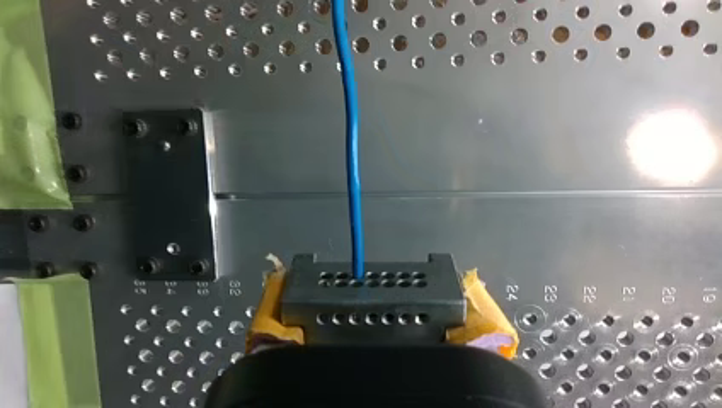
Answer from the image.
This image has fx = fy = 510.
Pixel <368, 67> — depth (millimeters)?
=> 271 millimeters
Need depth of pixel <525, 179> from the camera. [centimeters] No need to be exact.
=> 27 centimeters
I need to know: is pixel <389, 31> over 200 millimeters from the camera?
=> yes
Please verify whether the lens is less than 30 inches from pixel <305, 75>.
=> yes
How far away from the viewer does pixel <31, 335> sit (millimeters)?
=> 329 millimeters
